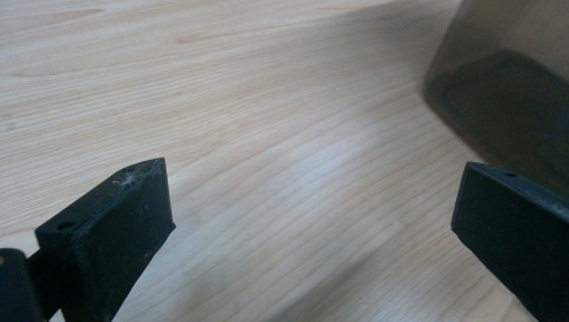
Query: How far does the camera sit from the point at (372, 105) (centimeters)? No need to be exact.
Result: 18 cm.
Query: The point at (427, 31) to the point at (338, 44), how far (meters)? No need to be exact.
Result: 0.08 m.
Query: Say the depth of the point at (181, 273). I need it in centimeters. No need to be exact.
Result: 12 cm.
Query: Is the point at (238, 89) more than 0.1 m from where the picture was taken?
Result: Yes.
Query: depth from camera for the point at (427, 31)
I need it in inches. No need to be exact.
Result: 9 in.
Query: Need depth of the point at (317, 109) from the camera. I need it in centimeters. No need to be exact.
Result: 17 cm.
